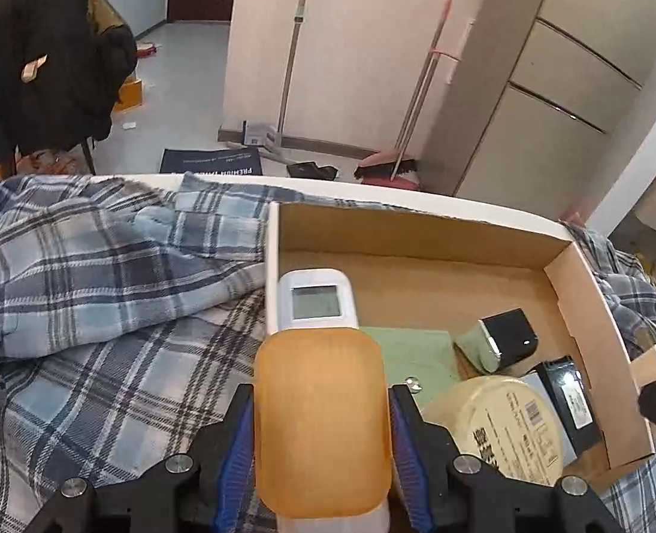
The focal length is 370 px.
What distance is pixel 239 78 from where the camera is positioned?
1.39m

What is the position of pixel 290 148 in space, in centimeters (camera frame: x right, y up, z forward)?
(-16.9, 54.9, 163.9)

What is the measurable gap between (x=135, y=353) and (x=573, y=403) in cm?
26.4

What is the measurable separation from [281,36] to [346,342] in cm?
147.9

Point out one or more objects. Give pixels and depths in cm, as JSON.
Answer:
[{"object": "cardboard box", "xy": [590, 308], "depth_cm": 22.9}, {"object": "orange rounded block", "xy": [321, 416], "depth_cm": 10.9}, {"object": "white remote", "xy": [316, 302], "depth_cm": 19.1}]

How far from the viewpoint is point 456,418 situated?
12.0 cm

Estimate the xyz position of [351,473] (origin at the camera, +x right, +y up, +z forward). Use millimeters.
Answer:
(8, -65, 102)

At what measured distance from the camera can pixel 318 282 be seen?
200mm

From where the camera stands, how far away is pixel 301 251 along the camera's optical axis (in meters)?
0.23

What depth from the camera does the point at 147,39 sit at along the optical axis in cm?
264.1

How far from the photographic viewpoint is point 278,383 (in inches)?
4.44

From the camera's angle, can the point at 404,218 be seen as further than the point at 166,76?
No

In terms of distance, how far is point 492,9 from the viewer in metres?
1.03

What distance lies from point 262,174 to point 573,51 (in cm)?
126.8

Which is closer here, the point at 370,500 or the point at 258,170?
the point at 370,500

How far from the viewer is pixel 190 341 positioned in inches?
7.22

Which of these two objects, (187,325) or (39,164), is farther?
(39,164)

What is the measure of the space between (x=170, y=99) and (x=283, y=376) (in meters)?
2.21
